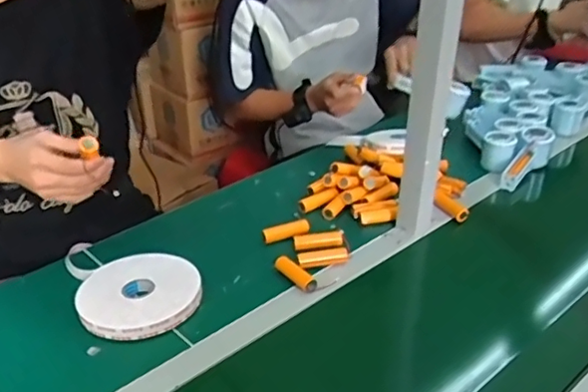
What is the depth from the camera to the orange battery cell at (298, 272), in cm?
81.0
